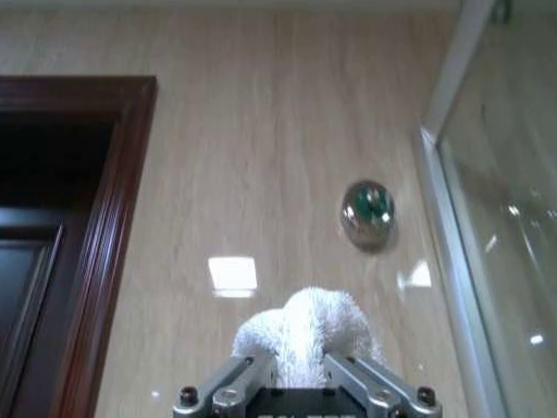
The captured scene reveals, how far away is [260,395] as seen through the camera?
0.14 meters

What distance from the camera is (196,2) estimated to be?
0.66 meters

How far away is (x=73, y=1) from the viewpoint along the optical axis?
2.156 ft

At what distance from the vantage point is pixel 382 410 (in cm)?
12.2

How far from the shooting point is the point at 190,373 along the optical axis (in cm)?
39.0

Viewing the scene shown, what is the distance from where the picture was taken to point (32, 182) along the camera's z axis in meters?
0.57
